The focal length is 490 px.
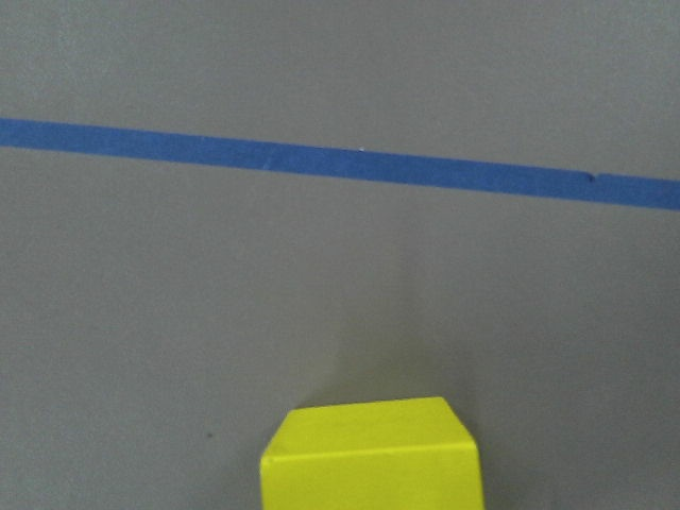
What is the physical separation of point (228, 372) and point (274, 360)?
16 mm

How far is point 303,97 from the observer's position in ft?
0.55

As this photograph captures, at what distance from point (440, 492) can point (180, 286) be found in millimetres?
105

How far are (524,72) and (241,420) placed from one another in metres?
0.15

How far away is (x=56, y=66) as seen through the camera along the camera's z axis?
0.569 feet

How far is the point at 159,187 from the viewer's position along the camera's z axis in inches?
6.67

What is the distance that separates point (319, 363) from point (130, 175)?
91mm

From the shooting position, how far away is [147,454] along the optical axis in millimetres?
165

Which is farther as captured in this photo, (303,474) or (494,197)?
(494,197)

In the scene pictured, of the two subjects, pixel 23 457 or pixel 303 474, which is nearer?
pixel 303 474

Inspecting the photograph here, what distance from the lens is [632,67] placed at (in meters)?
0.16

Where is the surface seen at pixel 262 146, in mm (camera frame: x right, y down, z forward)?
(-26, -38, 168)

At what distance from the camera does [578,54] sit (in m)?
0.17

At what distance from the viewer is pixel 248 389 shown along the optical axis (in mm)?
165

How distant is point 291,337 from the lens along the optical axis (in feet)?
0.54

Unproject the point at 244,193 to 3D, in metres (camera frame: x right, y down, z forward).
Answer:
(-0.032, -0.022, 0.168)

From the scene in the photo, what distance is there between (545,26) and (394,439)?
0.14m

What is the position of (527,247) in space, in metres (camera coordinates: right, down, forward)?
(0.062, -0.003, 0.163)

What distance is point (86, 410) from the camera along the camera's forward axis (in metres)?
0.17

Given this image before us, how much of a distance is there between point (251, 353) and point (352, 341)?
3.4 cm

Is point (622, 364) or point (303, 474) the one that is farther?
point (622, 364)
